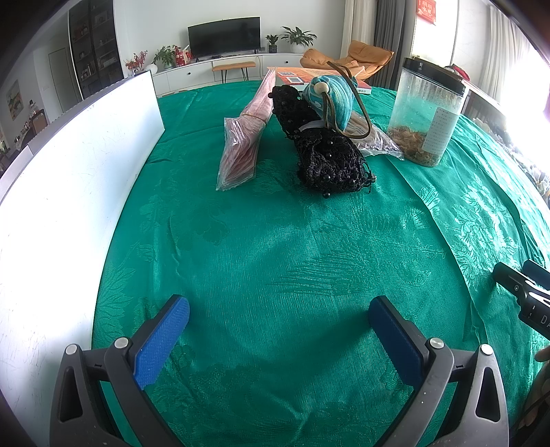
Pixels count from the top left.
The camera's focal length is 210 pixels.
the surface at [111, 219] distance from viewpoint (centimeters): 13.6
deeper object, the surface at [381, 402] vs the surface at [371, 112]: surface at [371, 112]
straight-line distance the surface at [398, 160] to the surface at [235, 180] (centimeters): 17.5
